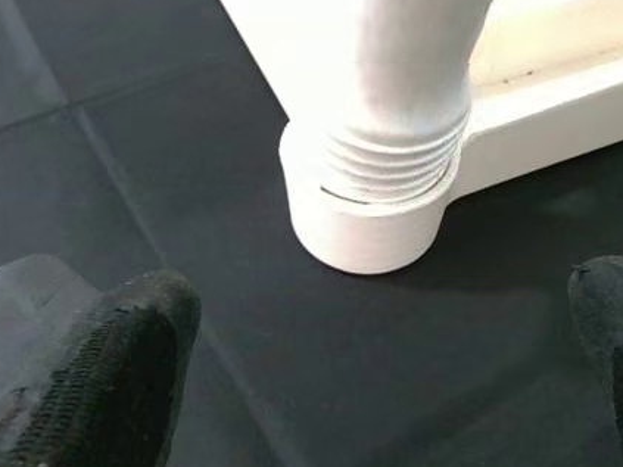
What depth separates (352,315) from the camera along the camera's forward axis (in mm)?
197

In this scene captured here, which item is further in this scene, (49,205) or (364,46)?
(49,205)

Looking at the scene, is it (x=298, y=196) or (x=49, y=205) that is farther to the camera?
(x=49, y=205)

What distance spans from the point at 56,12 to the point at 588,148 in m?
0.246

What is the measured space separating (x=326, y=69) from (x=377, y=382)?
0.316 feet

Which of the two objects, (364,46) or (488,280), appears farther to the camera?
(488,280)

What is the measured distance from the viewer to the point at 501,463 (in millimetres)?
172

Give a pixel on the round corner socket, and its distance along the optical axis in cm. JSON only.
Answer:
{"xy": [365, 206], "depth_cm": 16.9}

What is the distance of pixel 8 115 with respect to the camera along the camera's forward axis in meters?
0.248

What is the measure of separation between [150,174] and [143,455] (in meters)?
0.166

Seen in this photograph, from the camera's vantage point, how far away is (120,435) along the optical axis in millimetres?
71

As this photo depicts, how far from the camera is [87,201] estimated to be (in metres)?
0.223

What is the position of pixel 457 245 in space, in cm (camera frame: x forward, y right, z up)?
(21.2, 5.2, -0.4)

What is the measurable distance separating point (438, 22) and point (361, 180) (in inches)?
2.06

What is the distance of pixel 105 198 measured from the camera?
0.736ft

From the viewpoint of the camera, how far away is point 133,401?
74 millimetres

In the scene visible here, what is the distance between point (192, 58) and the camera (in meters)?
0.269

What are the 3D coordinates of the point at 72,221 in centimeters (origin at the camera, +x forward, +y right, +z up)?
(21.8, -8.4, 0.4)
